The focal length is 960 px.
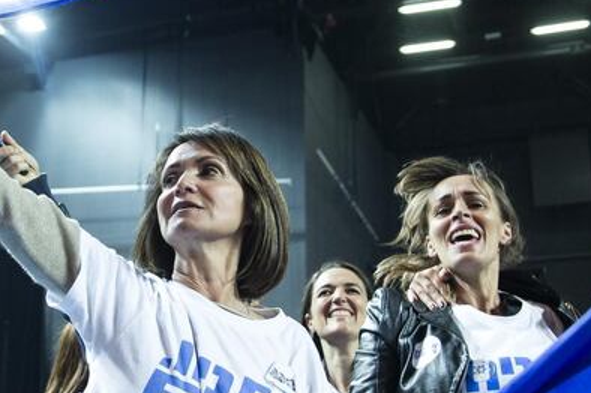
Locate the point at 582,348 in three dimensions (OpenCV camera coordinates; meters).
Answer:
(0.44, 0.23, 1.48)

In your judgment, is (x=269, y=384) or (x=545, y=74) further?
(x=545, y=74)

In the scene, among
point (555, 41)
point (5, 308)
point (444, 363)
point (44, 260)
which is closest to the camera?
point (44, 260)

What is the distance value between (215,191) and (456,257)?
0.73m

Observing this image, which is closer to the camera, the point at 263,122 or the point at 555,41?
the point at 263,122

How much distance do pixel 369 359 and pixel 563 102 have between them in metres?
12.5

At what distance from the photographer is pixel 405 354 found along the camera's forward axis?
206 cm

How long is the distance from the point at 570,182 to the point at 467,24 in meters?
2.95

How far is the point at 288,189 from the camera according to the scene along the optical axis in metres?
9.69

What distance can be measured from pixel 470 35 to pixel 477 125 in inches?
88.8

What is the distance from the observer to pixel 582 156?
1356cm

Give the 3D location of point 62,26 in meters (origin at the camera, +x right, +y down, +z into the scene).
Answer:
(-2.61, -1.91, 10.72)

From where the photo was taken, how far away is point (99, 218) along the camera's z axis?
10.0 metres

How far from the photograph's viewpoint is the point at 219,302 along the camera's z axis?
5.68ft

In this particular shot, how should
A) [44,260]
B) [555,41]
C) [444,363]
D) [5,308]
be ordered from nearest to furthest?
[44,260]
[444,363]
[5,308]
[555,41]

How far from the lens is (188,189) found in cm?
172

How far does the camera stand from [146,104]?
1038cm

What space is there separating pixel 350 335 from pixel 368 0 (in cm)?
732

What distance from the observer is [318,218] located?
399 inches

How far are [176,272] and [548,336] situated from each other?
2.94 ft

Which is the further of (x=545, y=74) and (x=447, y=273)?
(x=545, y=74)

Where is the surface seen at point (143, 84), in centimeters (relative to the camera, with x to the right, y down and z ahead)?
(-166, -122, 1045)

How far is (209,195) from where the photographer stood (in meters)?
1.73
